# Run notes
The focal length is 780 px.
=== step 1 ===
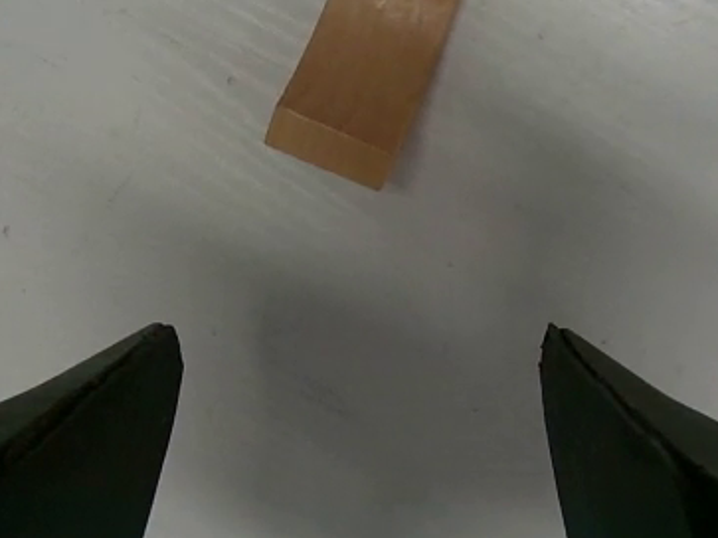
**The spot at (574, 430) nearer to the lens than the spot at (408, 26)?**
Yes.

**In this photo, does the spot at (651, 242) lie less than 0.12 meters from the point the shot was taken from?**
No.

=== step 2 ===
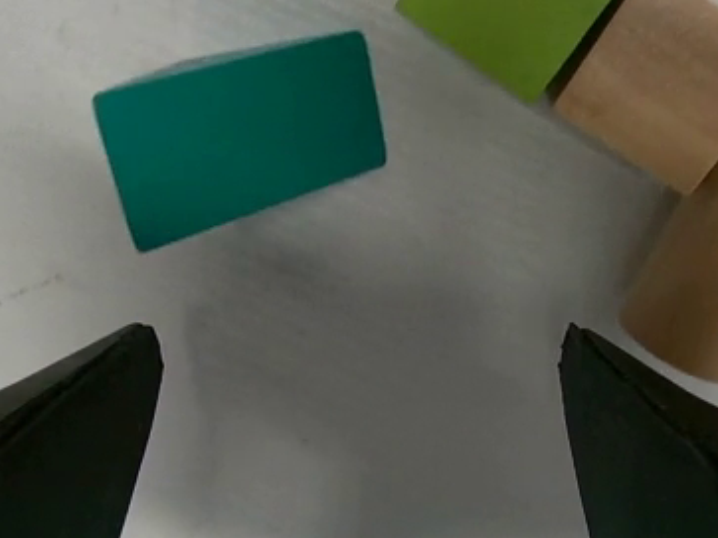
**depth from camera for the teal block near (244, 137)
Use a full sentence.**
The camera's distance to the teal block near (244, 137) comes out to 0.131 meters.

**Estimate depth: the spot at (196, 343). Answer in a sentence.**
From the lens, the spot at (196, 343) is about 0.169 meters away.

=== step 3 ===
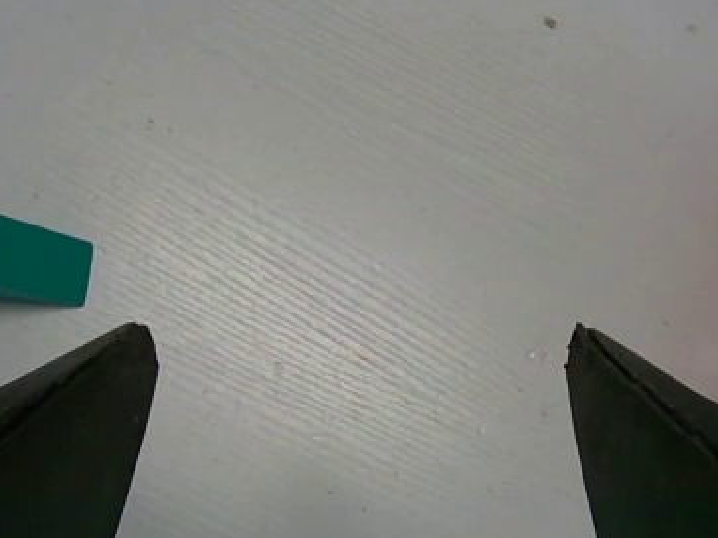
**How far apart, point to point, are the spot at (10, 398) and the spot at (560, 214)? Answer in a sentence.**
The distance from the spot at (10, 398) to the spot at (560, 214) is 0.268 meters.

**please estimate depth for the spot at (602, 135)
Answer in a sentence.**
From the viewpoint of this photo, the spot at (602, 135) is 0.346 meters away.

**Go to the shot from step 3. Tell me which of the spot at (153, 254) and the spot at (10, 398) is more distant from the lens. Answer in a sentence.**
In terms of distance to the camera, between the spot at (153, 254) and the spot at (10, 398) the larger belongs to the spot at (153, 254).

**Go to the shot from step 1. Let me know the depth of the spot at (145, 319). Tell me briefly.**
The spot at (145, 319) sits 0.200 meters from the camera.

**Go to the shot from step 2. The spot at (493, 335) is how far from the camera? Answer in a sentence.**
The range from the camera to the spot at (493, 335) is 0.156 meters.

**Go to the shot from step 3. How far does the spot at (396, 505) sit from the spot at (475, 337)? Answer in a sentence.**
The spot at (396, 505) lies at a distance from the spot at (475, 337) of about 0.073 meters.

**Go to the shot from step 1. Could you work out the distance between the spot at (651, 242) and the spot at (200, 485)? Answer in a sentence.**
The estimated distance from the spot at (200, 485) to the spot at (651, 242) is 0.136 meters.

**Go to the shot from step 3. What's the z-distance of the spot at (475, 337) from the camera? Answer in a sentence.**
The photo places the spot at (475, 337) at a depth of 0.315 meters.

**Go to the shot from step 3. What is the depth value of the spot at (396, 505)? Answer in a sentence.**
The z-distance from the camera to the spot at (396, 505) is 0.295 meters.

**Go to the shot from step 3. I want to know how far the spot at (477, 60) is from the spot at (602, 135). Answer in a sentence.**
The direct distance between the spot at (477, 60) and the spot at (602, 135) works out to 0.066 meters.

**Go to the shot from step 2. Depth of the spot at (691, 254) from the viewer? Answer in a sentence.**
The camera sees the spot at (691, 254) at a depth of 0.122 meters.

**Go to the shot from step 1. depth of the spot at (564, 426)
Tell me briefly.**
The depth of the spot at (564, 426) is 0.132 meters.

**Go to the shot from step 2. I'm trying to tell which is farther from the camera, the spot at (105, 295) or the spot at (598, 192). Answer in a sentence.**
Comparing the spot at (598, 192) and the spot at (105, 295), the more distant object is the spot at (105, 295).

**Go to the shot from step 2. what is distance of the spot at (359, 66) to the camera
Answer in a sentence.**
From the lens, the spot at (359, 66) is about 0.138 meters away.

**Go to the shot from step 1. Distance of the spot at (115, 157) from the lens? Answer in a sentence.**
From where the picture was taken, the spot at (115, 157) is about 0.185 meters away.

